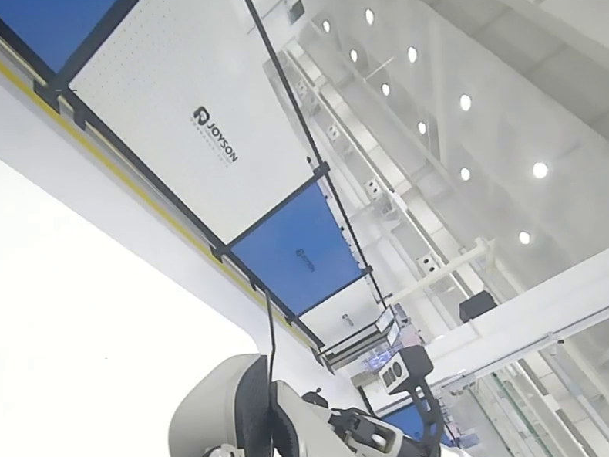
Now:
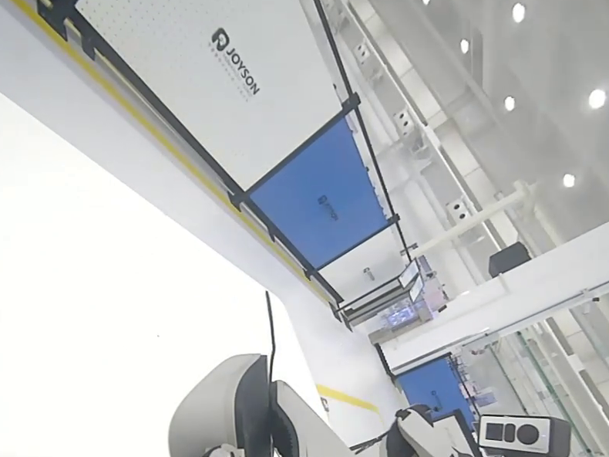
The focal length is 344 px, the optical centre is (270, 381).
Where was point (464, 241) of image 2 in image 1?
[435, 291]
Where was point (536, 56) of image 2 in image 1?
[484, 133]
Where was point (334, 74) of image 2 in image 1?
[307, 148]
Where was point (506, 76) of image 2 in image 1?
[460, 152]
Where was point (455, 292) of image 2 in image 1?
[430, 336]
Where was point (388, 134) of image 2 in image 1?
[360, 199]
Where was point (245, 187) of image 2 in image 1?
[226, 242]
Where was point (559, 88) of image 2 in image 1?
[507, 158]
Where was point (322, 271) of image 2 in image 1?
[303, 317]
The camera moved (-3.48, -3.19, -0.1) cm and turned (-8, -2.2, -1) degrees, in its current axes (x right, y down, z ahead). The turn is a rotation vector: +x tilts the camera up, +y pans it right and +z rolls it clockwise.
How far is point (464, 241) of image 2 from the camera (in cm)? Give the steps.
Same point in image 1: (435, 291)
Lens distortion: small
Corrected for the turn = (435, 291) rotated by (8, 2.2, 1) degrees = (462, 238)
Parallax in y = 238 - 241 = -3 px, too small to triangulate
Estimated depth ≈ 449.2 cm
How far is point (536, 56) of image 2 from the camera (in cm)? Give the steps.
Same point in image 1: (484, 133)
Lens distortion: too large to triangulate
Estimated depth ≈ 339.1 cm
